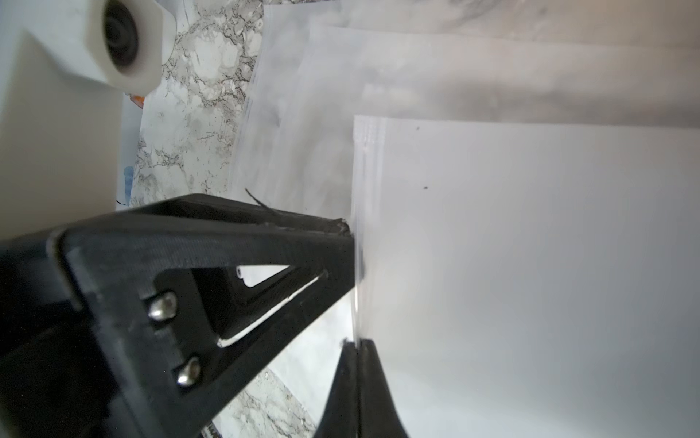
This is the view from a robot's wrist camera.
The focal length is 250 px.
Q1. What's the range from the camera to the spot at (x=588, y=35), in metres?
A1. 0.103 metres.

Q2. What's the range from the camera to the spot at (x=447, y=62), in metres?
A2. 0.134 metres.

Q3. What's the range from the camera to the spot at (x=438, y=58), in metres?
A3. 0.136 metres.

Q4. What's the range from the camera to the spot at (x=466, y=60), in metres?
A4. 0.128 metres.

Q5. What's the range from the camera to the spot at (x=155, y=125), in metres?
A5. 0.369 metres.

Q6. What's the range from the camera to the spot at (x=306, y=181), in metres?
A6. 0.188 metres.

